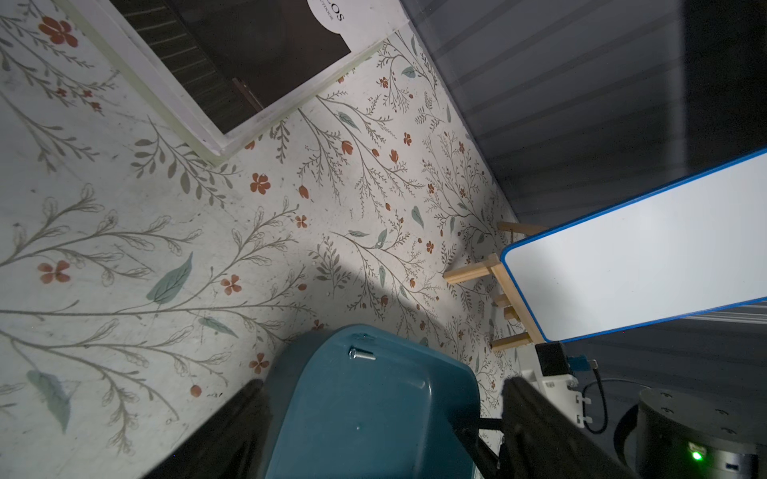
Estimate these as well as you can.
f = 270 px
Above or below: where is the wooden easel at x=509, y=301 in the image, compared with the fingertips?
above
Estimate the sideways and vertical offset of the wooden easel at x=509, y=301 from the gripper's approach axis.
right: 0.180 metres, then down: 0.159 metres
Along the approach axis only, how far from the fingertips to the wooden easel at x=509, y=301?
0.240 metres
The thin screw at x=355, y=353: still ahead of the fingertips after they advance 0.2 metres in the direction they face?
nope
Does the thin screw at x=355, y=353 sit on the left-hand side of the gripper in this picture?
yep
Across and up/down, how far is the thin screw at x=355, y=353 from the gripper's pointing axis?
left: 0.026 metres, then down: 0.124 metres
